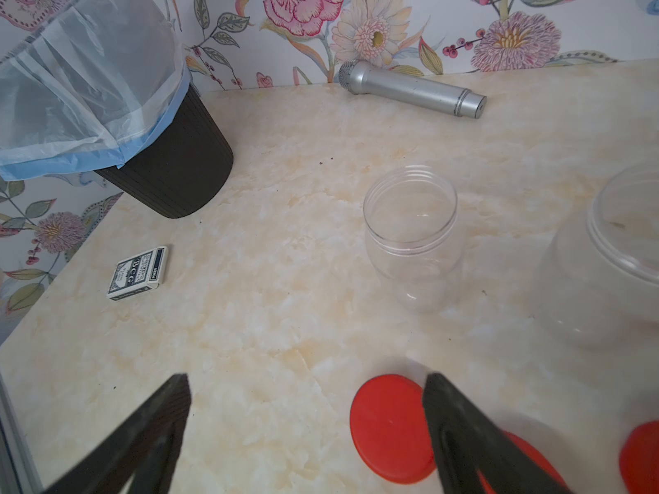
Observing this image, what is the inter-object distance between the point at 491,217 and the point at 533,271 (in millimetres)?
63

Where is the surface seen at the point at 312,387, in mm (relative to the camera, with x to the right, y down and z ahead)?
(-19, 131, 282)

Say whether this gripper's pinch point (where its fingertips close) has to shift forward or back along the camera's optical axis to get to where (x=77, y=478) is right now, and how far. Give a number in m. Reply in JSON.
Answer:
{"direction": "back", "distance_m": 0.042}

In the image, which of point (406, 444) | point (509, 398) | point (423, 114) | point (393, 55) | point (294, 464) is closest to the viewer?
point (406, 444)

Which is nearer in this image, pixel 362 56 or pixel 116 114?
pixel 116 114

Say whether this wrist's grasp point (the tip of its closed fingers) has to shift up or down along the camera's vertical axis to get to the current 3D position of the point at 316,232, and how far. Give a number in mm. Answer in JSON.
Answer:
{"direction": "up", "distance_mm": 67}

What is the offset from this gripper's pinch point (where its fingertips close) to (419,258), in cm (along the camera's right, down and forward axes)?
(6.8, -4.1, 9.7)

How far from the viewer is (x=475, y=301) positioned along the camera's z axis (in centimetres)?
27.3

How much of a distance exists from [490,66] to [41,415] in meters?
0.792

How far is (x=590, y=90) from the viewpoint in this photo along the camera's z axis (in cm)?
33.5

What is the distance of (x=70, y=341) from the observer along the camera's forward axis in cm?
42.9

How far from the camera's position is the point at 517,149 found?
331 millimetres

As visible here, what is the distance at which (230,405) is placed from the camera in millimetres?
298

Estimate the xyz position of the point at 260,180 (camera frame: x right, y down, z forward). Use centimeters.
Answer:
(-12.1, -10.8, 46.1)

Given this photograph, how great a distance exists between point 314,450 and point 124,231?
532 mm

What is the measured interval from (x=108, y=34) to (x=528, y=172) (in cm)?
47.4

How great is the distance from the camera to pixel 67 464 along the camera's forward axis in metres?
0.326

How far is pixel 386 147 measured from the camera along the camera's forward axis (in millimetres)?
398

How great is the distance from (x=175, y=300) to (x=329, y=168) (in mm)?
295

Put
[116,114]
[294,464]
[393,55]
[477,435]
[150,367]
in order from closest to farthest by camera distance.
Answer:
[477,435], [294,464], [116,114], [150,367], [393,55]

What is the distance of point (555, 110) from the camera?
0.339m

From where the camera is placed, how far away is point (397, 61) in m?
0.438

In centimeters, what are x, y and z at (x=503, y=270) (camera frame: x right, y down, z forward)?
(16.3, 2.0, 27.8)

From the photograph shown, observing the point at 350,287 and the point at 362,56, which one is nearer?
the point at 350,287

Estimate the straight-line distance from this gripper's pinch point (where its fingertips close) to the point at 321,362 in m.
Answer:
0.204

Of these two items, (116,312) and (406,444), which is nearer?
(406,444)

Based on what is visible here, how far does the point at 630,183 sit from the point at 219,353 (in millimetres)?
372
